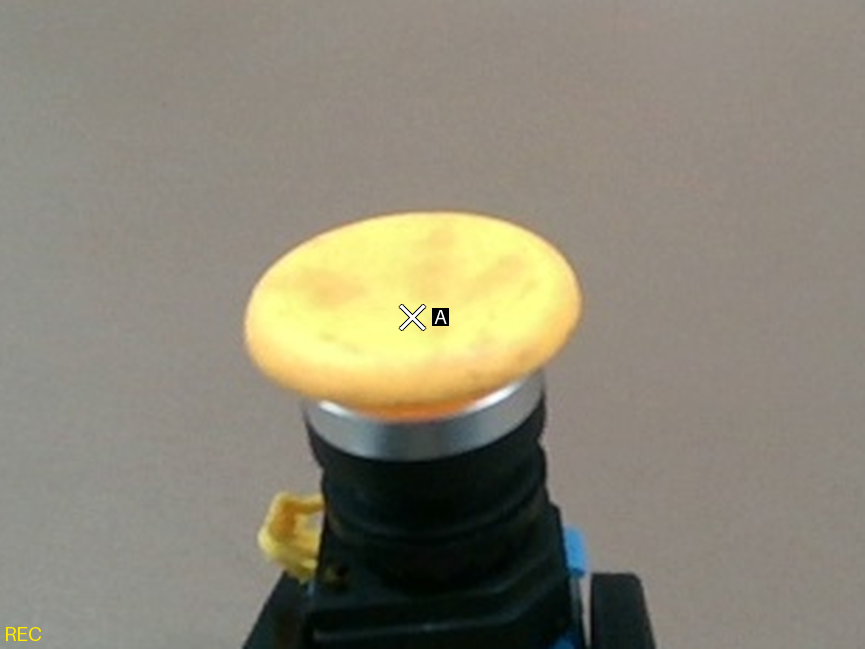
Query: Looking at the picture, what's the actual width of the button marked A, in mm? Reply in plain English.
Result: roughly 38 mm
